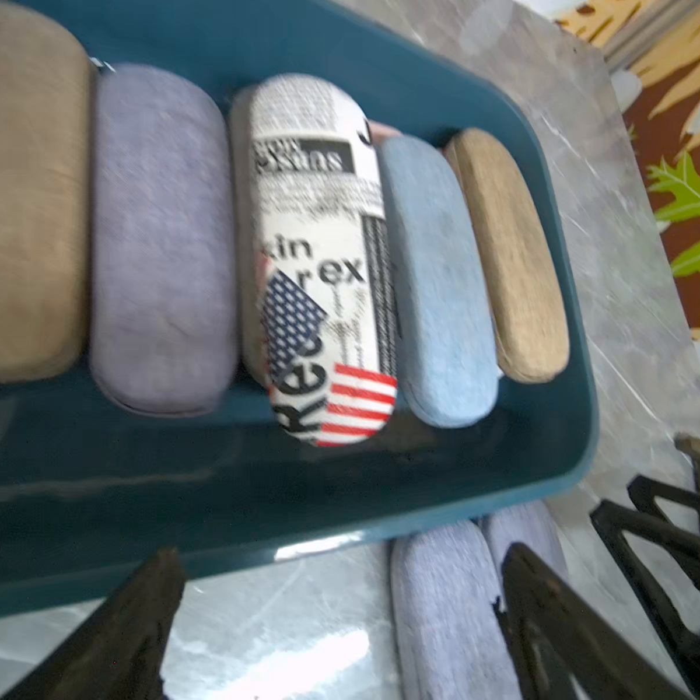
To center the lavender fabric case located at x=163, y=237 on the gripper's axis, what sideways and vertical motion is required?
A: left 7.6 cm, down 5.1 cm
B: right 7.6 cm, down 5.1 cm
C: left 7.6 cm, up 5.1 cm
D: right 7.6 cm, up 5.1 cm
C: left 7.6 cm, up 5.1 cm
In 3D, how far are the fingertips from the light blue case located at x=446, y=348?
A: 12.2 cm
B: 19.4 cm
A: 12.2 cm
Along the gripper's pointing direction, would the lavender fabric case located at x=163, y=237 lie beyond a 19 cm advance?
A: Yes
B: No
B: No
